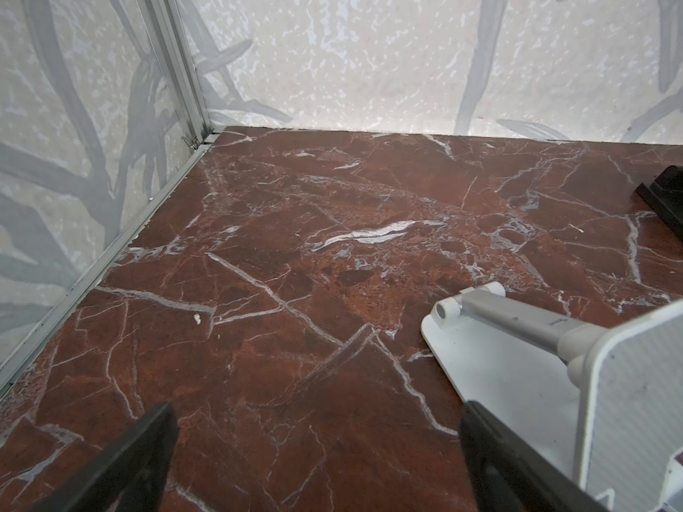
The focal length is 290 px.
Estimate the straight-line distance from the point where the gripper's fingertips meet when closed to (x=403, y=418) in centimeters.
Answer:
9.0

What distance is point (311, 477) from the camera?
0.477 ft

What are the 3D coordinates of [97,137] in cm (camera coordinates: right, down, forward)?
(-26.5, -12.0, 28.9)

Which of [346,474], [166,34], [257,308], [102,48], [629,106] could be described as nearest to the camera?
[346,474]

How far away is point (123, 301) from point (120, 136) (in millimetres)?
217

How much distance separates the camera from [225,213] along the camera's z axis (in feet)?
0.92

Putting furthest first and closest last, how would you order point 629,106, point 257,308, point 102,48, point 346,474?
1. point 629,106
2. point 102,48
3. point 257,308
4. point 346,474

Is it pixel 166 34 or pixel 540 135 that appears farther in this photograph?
pixel 540 135

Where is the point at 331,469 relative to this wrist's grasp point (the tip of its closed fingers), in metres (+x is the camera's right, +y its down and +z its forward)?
(0.003, 0.052, 0.054)

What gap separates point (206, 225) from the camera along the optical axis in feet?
0.88

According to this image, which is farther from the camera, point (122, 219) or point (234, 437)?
point (122, 219)

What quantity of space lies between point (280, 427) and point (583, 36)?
47.2 centimetres

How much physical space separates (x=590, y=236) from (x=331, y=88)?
0.33m

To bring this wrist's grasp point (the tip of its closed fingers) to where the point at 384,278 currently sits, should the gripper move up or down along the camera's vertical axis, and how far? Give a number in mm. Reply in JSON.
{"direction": "up", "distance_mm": 34}

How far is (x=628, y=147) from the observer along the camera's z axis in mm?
362

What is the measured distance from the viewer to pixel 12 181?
0.721 ft

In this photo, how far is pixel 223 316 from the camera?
204mm

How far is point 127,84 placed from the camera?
0.32 m

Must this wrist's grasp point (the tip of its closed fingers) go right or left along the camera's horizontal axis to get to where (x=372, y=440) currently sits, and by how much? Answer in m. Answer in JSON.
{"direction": "right", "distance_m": 0.025}

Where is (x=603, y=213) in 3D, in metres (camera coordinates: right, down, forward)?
(0.238, -0.036, 0.283)

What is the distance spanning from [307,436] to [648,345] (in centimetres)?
14.5

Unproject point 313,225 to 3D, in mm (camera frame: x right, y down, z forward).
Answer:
(-27, -27, 269)

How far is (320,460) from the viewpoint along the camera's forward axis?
0.15 meters

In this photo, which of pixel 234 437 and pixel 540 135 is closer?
pixel 234 437

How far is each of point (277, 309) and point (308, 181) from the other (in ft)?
0.52

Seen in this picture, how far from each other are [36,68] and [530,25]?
496 mm

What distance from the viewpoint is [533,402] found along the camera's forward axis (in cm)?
16.6
